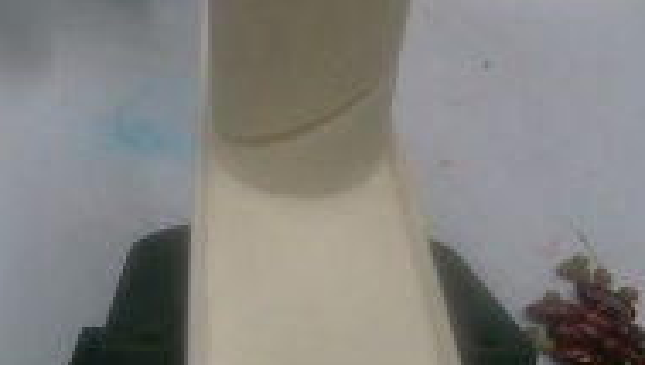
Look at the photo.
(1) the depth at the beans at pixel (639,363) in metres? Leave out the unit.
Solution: 0.191
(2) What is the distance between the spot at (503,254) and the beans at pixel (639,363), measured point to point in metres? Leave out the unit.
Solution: 0.047
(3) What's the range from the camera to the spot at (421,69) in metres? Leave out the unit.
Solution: 0.287
